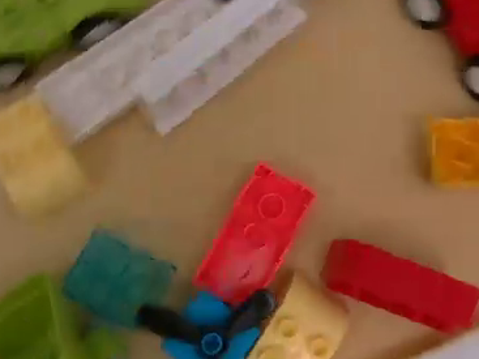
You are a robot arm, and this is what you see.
which direction does the red block @ (359,269) have to move sideways to be centered in the pic?
Answer:
left
Down or up in the picture: which way must the pale yellow block @ (290,357) go to end up at the red block @ (359,269)?
Answer:
up
Is the red block @ (359,269) narrow enough to fit in a gripper that opens to 12 millimetres?
Answer:
no
